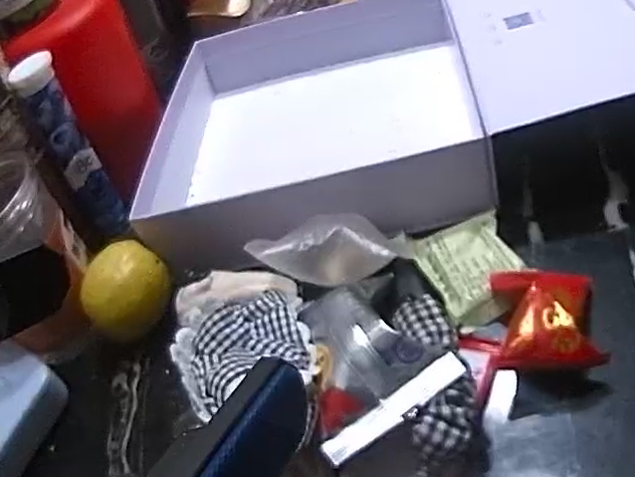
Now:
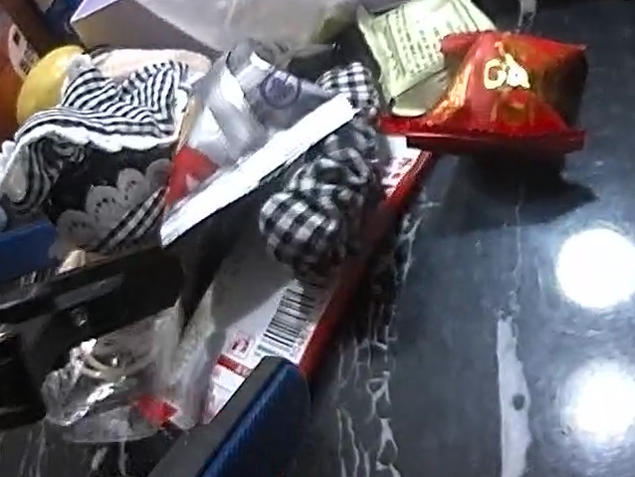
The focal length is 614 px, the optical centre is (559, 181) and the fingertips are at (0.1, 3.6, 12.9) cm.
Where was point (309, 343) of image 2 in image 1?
out of view
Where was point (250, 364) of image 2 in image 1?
out of view
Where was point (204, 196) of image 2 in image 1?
[358, 426]
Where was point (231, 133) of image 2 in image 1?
[373, 381]
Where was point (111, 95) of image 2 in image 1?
[245, 329]
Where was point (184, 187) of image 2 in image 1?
[338, 419]
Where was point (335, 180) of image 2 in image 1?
[460, 404]
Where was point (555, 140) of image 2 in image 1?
[592, 360]
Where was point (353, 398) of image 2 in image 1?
out of view
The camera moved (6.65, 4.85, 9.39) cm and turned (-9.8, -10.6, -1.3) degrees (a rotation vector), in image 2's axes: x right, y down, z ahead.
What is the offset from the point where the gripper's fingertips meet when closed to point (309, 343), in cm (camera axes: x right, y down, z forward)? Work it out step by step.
Match in image 1: out of view, so can't triangulate
Estimated depth ~ 16.3 cm
Right of the camera ~ -7.3 cm
Down from the camera ~ 4.7 cm
From the fingertips = (right, down, depth) - fingertips = (-7.3, 4.7, 16.3) - (0.1, 3.6, 12.9) = (-7.4, 1.1, 3.4) cm
Between the fingers? no
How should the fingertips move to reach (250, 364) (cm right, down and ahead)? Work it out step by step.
Match in image 1: out of view, so can't triangulate
Estimated depth ~ 16.0 cm
Right of the camera ~ -9.2 cm
Down from the camera ~ 5.5 cm
From the fingertips = (right, down, depth) - fingertips = (-9.2, 5.5, 16.0) - (0.1, 3.6, 12.9) = (-9.3, 1.9, 3.1) cm
Between the fingers? no
